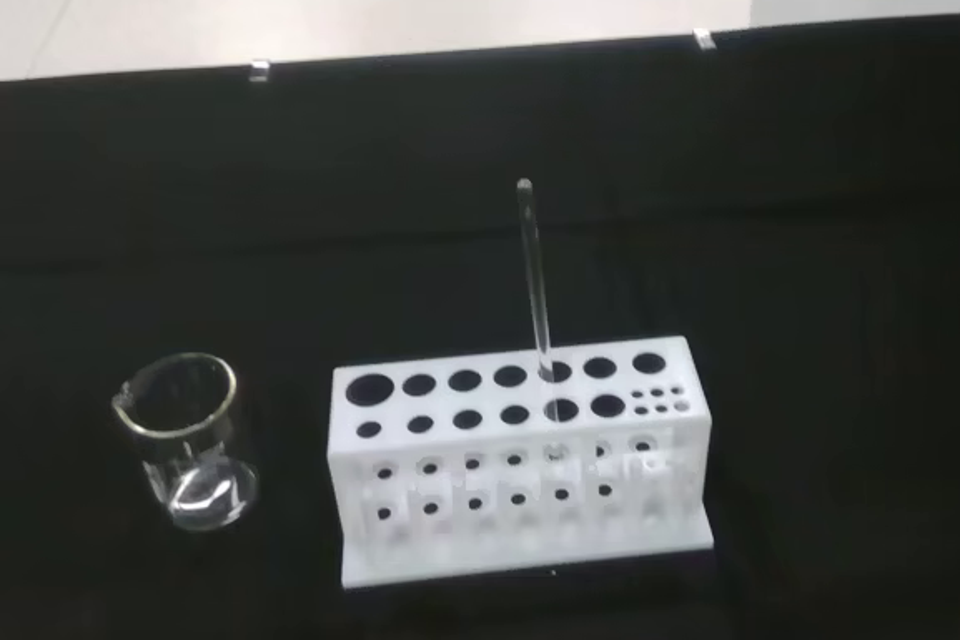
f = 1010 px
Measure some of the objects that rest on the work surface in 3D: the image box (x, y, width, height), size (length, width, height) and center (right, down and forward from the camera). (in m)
- glass beaker: [111, 354, 147, 178], [0.070, 0.066, 0.096], [-0.181, 0.078, 0.671] m

